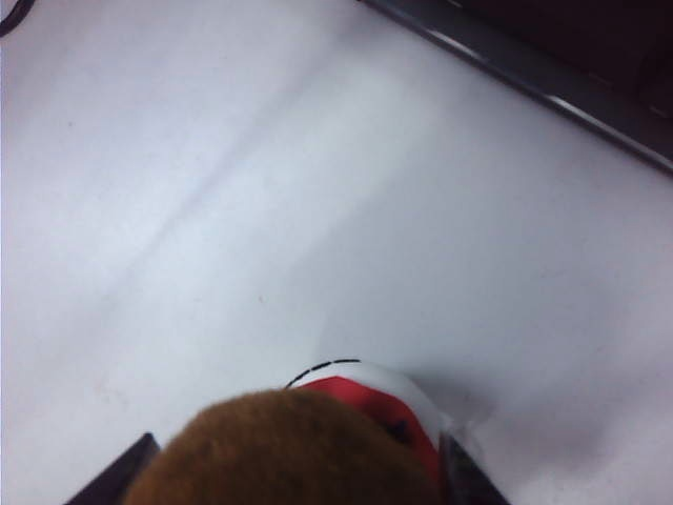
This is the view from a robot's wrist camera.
How far does the spot at [285, 453] sit from the gripper fingertips in centimetres? Round it. Answer: 2 cm
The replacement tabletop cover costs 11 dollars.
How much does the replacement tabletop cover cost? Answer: 11 dollars
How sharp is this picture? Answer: Rather soft and blurry, especially up close.
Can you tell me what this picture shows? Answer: A fuzzy-looking brown rounded object sits between dark gripper fingers, in front of something red and white, over a pale surface with a dark edge at the upper right.
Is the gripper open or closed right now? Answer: The gripper's dark fingers are spread apart on either side of a brown object, so it looks open.
